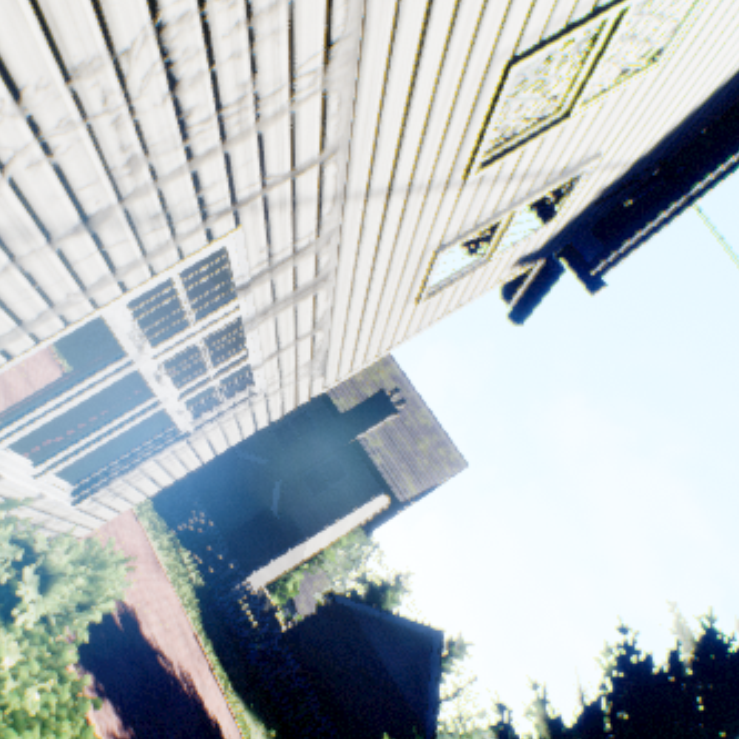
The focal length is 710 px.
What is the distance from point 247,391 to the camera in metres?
6.35

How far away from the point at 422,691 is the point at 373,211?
72.3ft

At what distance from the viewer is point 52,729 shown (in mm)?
4362

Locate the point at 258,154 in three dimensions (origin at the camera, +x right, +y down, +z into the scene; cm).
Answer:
(-52, -95, 328)

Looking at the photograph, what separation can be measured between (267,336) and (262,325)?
0.25m

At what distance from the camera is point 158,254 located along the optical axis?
3420 mm

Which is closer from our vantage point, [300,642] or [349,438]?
[300,642]

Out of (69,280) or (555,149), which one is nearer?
(69,280)

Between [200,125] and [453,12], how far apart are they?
126cm

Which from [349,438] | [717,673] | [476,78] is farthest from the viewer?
[349,438]

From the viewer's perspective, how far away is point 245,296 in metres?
4.40

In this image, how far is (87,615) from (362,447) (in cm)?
1925

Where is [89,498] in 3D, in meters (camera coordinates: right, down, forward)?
(-2.48, 1.15, 5.89)

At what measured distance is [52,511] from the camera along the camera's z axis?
5627 mm

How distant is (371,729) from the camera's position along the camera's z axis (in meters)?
22.6

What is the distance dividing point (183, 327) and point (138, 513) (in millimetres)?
10575

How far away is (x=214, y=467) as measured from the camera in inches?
980

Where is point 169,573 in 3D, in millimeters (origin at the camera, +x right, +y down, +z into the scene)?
(-5159, 5275, 17222)

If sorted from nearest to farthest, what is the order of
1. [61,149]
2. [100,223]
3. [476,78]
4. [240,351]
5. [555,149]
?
[61,149] < [100,223] < [476,78] < [555,149] < [240,351]

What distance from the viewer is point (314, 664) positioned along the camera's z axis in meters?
23.1

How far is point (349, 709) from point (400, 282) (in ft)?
67.4

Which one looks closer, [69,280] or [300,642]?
[69,280]

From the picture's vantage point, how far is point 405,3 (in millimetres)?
3080
